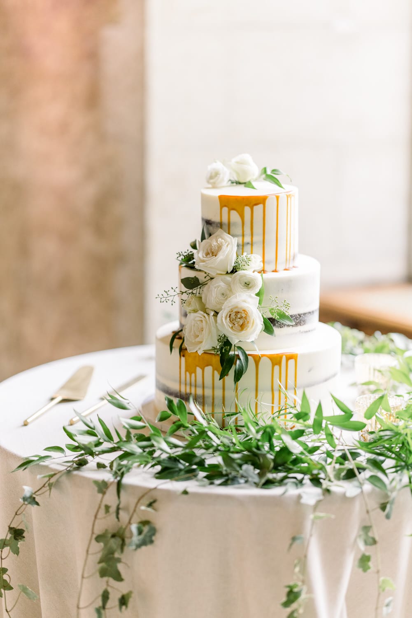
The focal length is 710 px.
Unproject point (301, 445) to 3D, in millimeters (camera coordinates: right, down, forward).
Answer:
(152, 218, 1138)

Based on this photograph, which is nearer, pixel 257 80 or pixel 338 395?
pixel 338 395

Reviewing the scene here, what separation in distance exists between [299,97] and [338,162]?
34cm

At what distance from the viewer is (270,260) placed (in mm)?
1407

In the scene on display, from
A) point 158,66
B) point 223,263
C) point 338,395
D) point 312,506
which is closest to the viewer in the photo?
point 312,506

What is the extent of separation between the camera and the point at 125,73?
285 cm

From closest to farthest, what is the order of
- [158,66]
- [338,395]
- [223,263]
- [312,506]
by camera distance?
[312,506], [223,263], [338,395], [158,66]

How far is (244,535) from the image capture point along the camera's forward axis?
1069 mm

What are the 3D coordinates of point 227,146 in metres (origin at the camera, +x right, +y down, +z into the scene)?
(0.09, -0.69, 3.05)

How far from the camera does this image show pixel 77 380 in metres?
1.66

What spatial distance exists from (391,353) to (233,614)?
0.90 metres

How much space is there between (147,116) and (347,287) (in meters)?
1.21

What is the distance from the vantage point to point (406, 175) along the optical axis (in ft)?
11.0

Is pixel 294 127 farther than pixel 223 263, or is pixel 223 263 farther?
pixel 294 127

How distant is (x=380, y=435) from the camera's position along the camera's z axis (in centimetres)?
118

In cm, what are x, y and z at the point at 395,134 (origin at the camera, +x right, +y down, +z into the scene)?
(88, -80, 329)

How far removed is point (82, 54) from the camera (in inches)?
111

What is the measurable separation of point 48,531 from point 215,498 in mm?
320

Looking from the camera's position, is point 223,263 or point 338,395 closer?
point 223,263

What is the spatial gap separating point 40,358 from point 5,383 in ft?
4.49

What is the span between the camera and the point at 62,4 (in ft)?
9.05

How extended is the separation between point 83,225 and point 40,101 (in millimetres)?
519

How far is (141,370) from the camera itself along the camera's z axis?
1.80 meters
